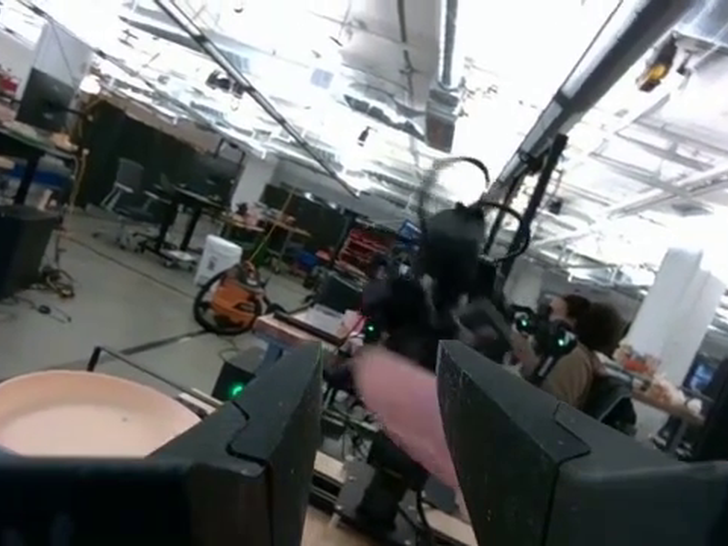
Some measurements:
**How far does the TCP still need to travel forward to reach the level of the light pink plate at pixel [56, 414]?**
The light pink plate at pixel [56, 414] is 27.3 centimeters ahead.

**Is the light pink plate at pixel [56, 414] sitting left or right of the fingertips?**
For the light pink plate at pixel [56, 414], it's left.

